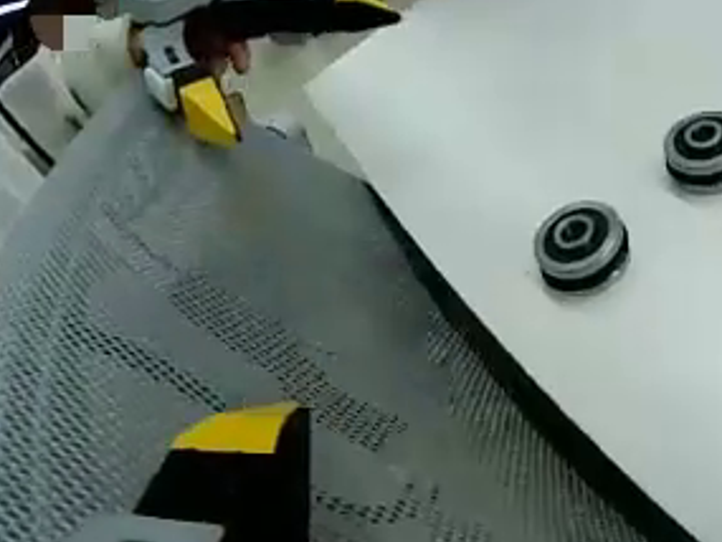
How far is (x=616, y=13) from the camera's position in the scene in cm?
34.9

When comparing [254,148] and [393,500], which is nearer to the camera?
[393,500]

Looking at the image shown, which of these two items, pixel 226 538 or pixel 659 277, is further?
pixel 659 277

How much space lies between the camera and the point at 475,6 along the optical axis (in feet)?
1.681

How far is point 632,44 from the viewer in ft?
1.026

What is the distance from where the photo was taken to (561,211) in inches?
9.41

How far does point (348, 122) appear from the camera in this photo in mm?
485

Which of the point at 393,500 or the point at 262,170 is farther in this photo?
the point at 262,170

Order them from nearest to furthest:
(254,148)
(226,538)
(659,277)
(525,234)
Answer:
(226,538) < (659,277) < (525,234) < (254,148)

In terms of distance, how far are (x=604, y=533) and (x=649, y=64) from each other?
0.282 m

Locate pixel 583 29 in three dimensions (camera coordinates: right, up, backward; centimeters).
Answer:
(16.9, 19.0, -36.2)

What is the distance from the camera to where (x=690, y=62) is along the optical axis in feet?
0.879

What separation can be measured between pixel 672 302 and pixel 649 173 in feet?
0.267

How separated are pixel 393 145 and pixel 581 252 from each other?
222 millimetres

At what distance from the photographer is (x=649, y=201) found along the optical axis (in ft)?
0.752

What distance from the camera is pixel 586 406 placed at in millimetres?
194

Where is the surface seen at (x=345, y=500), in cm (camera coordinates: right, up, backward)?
(-1.0, -7.3, -16.4)

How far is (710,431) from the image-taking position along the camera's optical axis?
15.4cm

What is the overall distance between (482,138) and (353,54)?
32.9cm

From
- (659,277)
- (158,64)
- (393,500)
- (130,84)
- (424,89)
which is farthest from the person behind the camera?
(424,89)

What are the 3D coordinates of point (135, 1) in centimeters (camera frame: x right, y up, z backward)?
(-16.6, 16.1, -30.8)

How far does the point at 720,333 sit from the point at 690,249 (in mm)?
46

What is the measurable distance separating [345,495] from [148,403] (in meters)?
0.067
